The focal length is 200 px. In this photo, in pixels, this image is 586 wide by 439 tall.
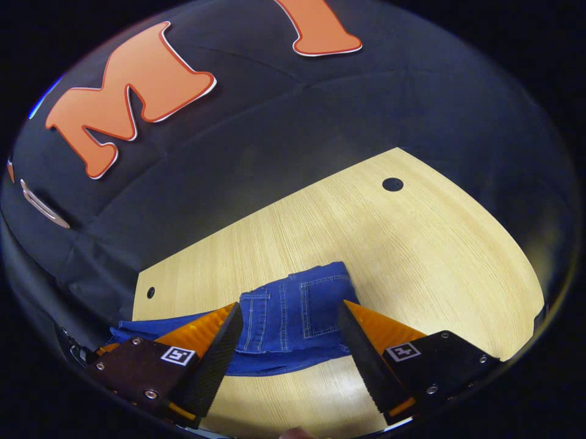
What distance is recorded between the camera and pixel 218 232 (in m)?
0.563

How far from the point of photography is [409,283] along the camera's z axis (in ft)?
0.882

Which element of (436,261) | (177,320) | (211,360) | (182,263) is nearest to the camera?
(211,360)

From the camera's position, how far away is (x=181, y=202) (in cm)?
42.3

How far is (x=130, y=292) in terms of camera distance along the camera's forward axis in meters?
0.526

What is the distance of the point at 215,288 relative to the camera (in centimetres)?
42.0

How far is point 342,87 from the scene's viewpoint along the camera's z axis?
0.307 m

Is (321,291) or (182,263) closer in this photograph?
(321,291)

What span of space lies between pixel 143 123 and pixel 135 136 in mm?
34

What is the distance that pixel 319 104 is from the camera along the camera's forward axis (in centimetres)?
33.3

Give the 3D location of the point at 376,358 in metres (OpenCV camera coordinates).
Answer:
(0.042, 0.076, 0.064)

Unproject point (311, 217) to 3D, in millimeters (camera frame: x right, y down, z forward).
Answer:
(43, -4, 461)

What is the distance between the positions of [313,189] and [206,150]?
0.303 metres

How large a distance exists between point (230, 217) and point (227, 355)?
477mm

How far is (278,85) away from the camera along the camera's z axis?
277mm

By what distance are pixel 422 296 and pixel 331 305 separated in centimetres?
15.6

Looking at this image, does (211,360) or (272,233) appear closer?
(211,360)

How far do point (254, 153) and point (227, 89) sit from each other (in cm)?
16.9

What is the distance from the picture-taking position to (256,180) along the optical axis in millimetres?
455

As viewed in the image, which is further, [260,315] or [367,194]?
[367,194]

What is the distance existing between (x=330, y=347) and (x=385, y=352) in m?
0.212

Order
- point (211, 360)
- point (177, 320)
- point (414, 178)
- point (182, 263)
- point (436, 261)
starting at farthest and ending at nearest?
point (182, 263) → point (414, 178) → point (177, 320) → point (436, 261) → point (211, 360)

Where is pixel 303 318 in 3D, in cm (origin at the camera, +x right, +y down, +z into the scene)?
(1.8, 16.7, 25.7)
